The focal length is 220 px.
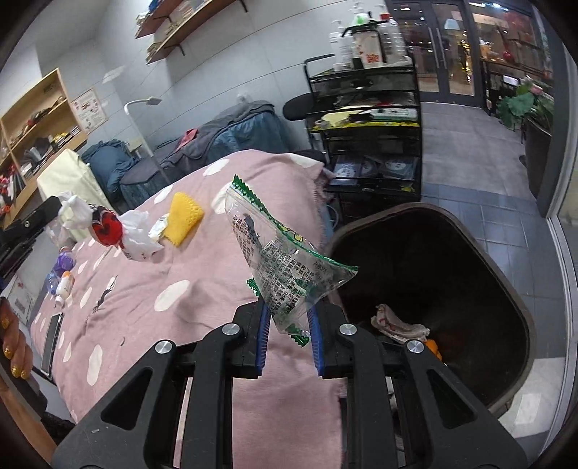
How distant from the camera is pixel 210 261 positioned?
284mm

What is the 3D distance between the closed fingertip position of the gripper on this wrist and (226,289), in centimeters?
11.0

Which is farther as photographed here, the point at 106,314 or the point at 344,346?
the point at 106,314

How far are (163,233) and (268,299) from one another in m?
0.383

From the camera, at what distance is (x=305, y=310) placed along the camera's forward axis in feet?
0.299

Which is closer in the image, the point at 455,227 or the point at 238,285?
the point at 238,285

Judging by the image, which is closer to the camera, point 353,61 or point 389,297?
point 389,297

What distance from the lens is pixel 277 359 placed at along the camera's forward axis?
0.156 metres

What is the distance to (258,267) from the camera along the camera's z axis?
9.1 cm

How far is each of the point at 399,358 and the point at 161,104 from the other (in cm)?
247.2

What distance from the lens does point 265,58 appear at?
1.011 meters

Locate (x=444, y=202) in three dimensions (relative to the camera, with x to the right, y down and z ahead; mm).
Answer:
(960, -194, 1129)

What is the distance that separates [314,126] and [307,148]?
770 millimetres

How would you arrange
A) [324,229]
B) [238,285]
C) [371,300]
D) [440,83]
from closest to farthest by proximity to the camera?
[238,285], [324,229], [371,300], [440,83]

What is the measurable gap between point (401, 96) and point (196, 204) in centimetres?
64.3

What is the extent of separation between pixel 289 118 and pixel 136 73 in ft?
6.571

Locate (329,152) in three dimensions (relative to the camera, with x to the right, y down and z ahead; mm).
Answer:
(149, -308, 793)

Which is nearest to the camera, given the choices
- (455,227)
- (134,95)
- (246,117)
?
(455,227)

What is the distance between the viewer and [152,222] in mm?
449

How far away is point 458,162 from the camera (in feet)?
4.987

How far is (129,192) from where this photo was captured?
159.6 centimetres

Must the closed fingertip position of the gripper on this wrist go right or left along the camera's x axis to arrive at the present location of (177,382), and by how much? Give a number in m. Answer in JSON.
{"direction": "left", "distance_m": 0.041}

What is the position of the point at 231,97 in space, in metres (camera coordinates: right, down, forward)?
(-0.422, -0.970, 1.333)

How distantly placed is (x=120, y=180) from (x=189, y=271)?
7.099 feet

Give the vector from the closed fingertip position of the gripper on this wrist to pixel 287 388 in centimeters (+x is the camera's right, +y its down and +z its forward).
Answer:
(-0.3, 8.2, 1.1)

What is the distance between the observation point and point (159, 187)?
1.186 meters

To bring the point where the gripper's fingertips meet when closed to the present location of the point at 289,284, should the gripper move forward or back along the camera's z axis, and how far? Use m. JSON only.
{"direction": "back", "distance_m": 0.041}
